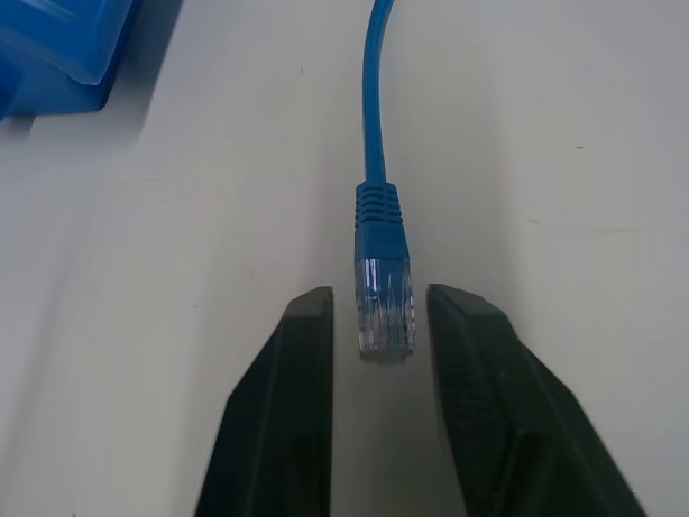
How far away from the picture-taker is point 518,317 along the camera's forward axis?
3.93 inches

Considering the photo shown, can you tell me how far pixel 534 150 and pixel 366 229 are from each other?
0.050 m

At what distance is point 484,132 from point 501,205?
0.072 ft

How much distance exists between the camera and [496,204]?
0.363 ft

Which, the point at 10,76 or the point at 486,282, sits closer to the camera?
the point at 486,282

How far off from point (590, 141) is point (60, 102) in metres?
0.165

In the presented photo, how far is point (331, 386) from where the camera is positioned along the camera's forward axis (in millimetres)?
75

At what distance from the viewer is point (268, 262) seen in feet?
0.387

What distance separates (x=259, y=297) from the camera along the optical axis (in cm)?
11.5

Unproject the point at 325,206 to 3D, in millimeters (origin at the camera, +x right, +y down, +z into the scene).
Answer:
(-5, -14, 119)

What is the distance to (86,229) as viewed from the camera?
13.9 cm

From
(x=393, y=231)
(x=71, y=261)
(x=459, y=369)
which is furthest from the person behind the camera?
(x=71, y=261)

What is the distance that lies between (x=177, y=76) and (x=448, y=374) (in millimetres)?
137

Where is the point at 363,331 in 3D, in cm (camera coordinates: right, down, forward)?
(0.4, 1.6, 9.6)

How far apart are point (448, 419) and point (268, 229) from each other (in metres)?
0.069

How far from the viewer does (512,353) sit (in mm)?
68

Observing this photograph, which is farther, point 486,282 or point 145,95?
point 145,95

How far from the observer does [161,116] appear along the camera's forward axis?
14.9cm

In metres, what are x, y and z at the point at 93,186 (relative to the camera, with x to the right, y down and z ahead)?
(-0.082, -0.024, 0.144)

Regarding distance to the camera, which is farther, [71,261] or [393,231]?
[71,261]

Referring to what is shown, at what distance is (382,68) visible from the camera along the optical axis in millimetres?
131

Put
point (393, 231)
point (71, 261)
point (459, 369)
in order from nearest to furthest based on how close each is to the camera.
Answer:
point (459, 369) < point (393, 231) < point (71, 261)

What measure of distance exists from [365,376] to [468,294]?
0.096ft
